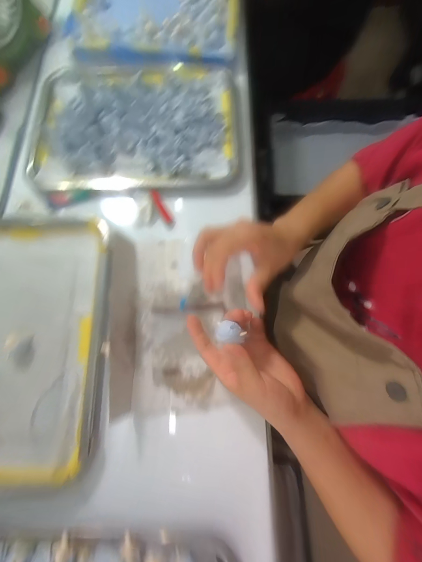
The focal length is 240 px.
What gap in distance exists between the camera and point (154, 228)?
1.242 feet

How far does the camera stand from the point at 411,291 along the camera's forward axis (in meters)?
0.202

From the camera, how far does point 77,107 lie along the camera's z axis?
16.45 inches

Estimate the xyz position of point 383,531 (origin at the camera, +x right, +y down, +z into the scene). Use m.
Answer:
(0.170, 0.247, 0.241)

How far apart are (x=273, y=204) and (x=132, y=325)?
457 mm

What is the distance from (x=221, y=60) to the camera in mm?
452

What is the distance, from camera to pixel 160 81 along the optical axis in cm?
45.4

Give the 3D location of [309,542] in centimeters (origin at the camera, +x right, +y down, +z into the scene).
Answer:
(34.5, 91.5, 85.3)

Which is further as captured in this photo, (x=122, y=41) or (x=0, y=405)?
(x=122, y=41)

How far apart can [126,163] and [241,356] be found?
35.9 cm

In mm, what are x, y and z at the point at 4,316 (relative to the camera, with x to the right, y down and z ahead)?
(-286, 49, 339)

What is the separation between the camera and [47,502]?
270mm

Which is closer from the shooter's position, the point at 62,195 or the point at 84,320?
the point at 84,320

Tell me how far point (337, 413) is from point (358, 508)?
111 millimetres

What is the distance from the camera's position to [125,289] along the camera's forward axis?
32.6 centimetres

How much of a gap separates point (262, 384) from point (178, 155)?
1.186 feet

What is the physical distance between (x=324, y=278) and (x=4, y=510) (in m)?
0.416

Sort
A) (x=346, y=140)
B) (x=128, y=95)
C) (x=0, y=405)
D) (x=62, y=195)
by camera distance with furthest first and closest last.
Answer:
(x=346, y=140)
(x=128, y=95)
(x=62, y=195)
(x=0, y=405)

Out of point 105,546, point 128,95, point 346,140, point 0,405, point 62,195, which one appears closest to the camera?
point 105,546

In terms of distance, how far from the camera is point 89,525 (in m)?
0.258

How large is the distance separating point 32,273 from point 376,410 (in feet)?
1.443

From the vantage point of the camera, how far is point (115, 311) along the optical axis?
312 mm

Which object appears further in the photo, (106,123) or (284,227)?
(106,123)
